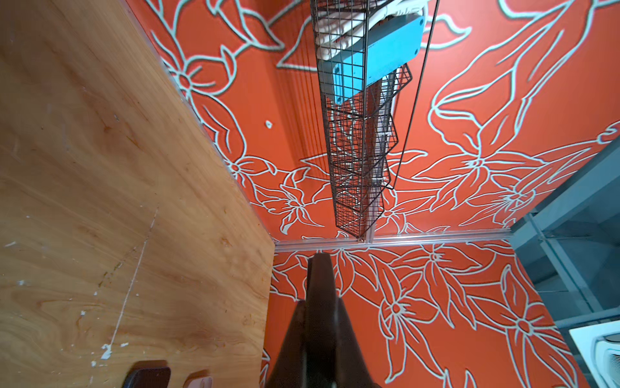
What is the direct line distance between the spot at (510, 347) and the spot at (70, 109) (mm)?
1105 millimeters
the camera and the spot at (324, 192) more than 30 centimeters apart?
yes
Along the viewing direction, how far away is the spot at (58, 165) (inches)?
8.6 inches
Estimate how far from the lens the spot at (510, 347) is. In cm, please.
66.5 centimeters
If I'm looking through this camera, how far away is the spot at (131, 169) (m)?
0.296 meters
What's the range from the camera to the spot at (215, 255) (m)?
0.474 meters
